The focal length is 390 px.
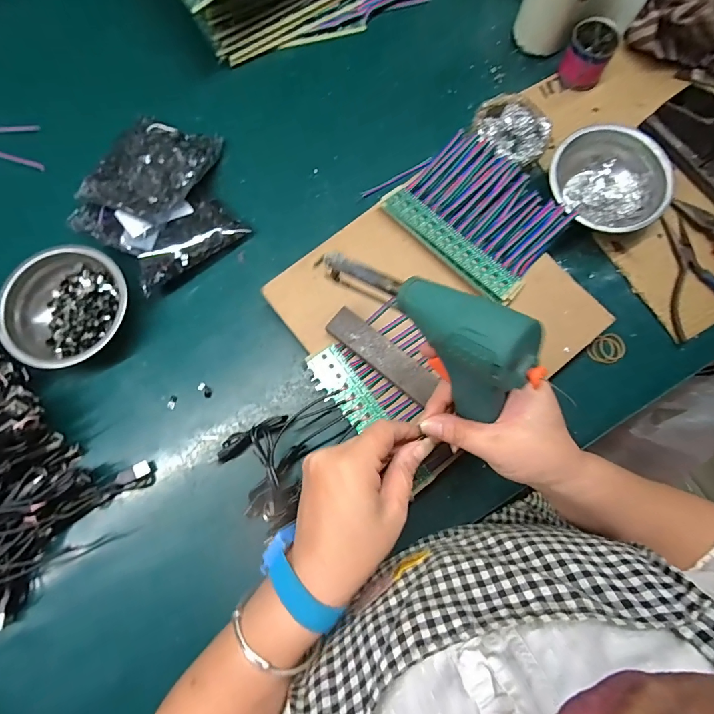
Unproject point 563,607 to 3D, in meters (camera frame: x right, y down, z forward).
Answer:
(0.120, 0.146, 0.228)

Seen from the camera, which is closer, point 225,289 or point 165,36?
point 225,289

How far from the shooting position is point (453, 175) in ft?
1.379

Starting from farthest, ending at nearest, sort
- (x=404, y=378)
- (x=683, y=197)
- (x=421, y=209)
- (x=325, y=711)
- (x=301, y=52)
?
(x=301, y=52)
(x=683, y=197)
(x=421, y=209)
(x=404, y=378)
(x=325, y=711)

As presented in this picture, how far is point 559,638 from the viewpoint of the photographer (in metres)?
0.227

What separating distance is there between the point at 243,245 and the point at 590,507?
1.388 feet

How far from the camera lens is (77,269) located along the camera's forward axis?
437 millimetres

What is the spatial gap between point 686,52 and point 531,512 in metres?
0.576

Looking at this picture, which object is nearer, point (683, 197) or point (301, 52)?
point (683, 197)

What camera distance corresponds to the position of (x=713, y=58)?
457mm

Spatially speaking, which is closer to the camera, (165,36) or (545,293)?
(545,293)

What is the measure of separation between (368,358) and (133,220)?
0.977 ft

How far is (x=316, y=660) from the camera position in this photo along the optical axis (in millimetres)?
271

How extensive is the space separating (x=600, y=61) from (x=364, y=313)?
42.3cm

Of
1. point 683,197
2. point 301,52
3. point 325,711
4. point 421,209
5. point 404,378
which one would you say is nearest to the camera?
point 325,711

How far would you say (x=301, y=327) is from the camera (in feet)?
1.304

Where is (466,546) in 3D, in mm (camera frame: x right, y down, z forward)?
(86, 148, 306)

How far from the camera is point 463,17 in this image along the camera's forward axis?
53.0 centimetres

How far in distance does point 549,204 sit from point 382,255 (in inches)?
7.44

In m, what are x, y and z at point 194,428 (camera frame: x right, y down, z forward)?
(-0.171, 0.075, 0.411)

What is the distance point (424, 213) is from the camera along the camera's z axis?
411 millimetres

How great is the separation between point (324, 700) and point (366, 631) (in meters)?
0.044

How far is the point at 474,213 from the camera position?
1.355 ft
